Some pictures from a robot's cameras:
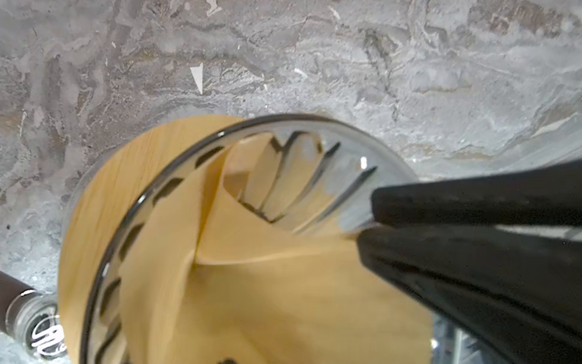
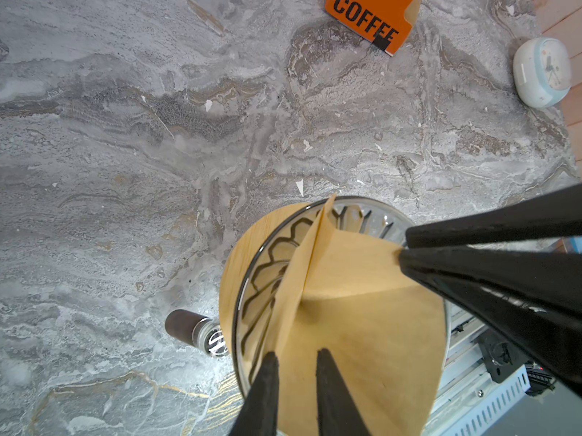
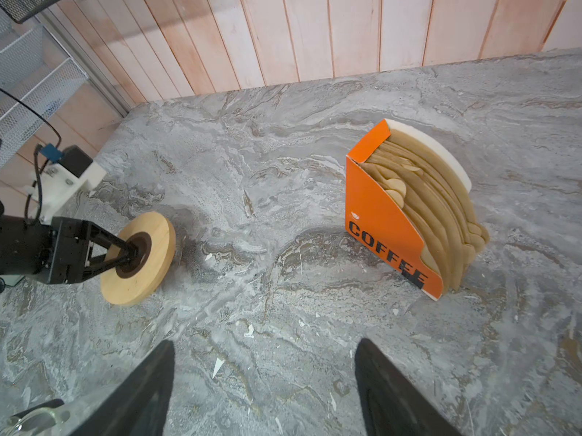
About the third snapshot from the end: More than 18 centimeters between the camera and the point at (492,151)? Yes
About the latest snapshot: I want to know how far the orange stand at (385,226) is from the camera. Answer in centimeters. Around 23.4 centimeters.
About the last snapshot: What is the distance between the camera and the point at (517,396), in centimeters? It's 21.0 centimeters away.
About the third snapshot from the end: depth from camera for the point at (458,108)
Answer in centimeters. The depth is 40.4 centimeters.
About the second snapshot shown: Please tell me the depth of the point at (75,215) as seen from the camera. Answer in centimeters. It's 23.3 centimeters away.
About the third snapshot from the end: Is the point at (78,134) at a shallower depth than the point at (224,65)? Yes
